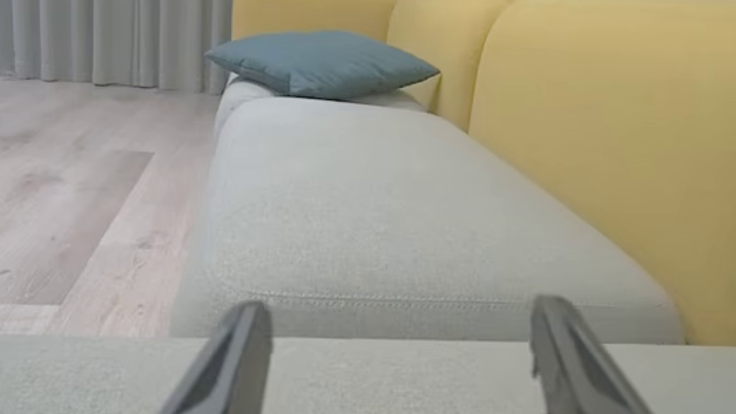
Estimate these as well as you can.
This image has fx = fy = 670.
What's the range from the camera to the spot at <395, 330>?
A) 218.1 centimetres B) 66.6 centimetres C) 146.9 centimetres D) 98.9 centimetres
B) 66.6 centimetres
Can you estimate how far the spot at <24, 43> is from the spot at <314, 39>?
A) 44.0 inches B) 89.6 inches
B) 89.6 inches
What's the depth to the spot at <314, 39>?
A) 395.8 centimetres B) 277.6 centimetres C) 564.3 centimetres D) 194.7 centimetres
D) 194.7 centimetres
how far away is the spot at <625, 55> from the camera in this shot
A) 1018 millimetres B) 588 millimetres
A) 1018 millimetres
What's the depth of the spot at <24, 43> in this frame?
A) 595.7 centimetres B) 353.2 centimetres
B) 353.2 centimetres
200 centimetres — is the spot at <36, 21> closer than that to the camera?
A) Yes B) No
B) No
